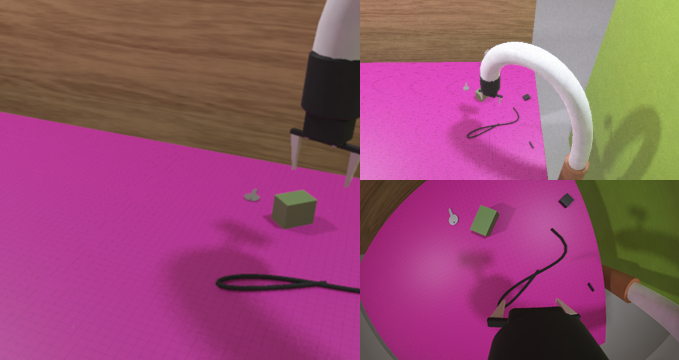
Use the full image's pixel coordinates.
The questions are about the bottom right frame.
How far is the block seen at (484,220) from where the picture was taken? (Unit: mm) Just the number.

227

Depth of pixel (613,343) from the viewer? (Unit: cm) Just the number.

141.0

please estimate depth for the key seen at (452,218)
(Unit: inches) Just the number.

10.1

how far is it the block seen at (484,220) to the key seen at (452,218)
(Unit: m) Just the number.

0.101

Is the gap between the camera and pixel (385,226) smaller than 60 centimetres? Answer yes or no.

Yes.

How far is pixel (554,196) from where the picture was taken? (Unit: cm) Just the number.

25.3

